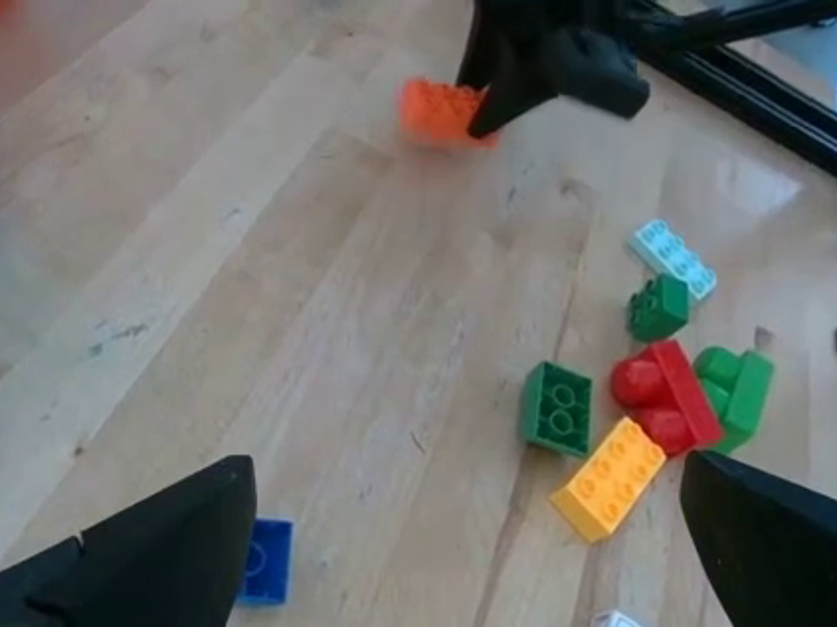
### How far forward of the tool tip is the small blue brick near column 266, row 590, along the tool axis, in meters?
About 0.106 m along the axis.

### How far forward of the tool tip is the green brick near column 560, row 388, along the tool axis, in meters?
About 0.220 m along the axis.

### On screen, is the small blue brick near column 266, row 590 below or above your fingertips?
In the picture, the small blue brick near column 266, row 590 is below the fingertips.

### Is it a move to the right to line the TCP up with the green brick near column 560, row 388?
yes

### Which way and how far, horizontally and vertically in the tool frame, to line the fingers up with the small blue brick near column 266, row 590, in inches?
Move the gripper 2.5 in left and 4.4 in down.

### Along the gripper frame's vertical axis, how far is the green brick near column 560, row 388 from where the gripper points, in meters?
The up/down offset of the green brick near column 560, row 388 from the tool axis, in the gripper's own frame, is 0.074 m down.

